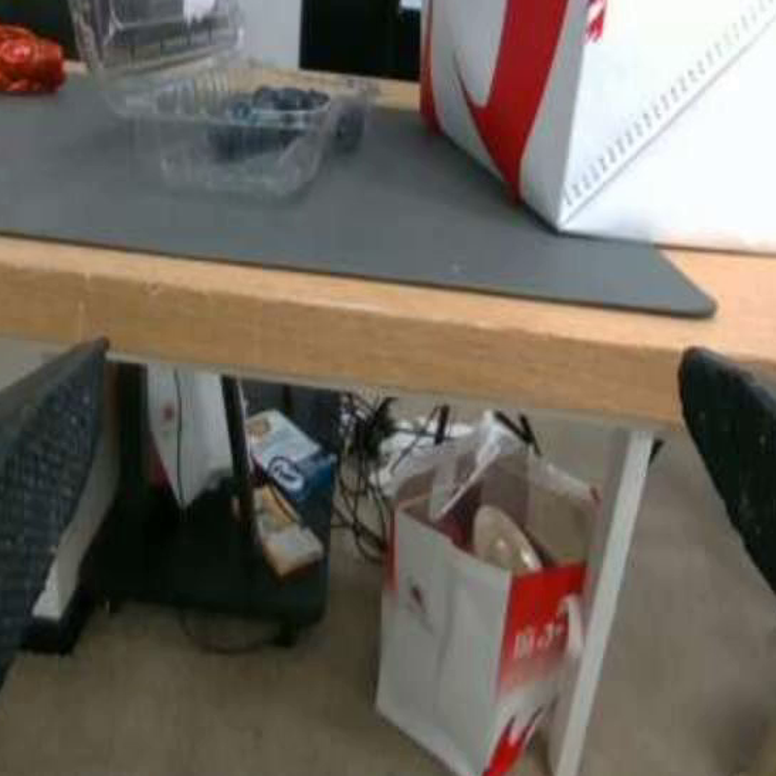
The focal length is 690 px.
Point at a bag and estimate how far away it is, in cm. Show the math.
Position in the image: (480, 636)
Edges: (383, 595), (580, 613)
Apparent span = √((580 - 383)² + (613 - 595)²) = 198 px
Physical span ≈ 28.8 cm
Depth = focal length × physical span / apparent span = 690 × 28.8 / 198 = 100.4 cm
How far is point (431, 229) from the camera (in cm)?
31.6
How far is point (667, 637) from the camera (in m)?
1.31
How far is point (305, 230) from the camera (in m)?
0.30
